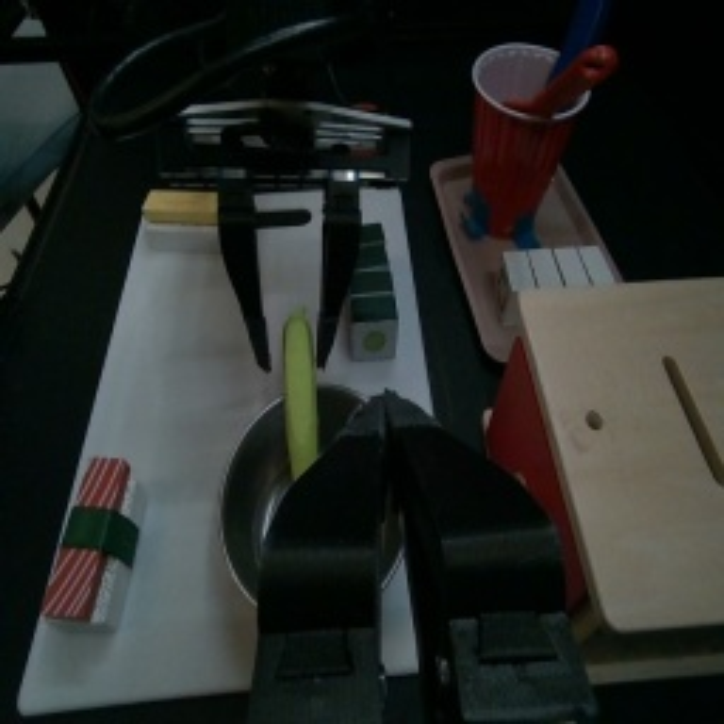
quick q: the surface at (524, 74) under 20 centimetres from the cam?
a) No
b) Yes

a)

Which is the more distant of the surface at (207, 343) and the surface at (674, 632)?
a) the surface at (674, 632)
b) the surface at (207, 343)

b)

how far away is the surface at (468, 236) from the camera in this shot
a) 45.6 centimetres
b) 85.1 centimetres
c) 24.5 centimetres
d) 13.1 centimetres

a)

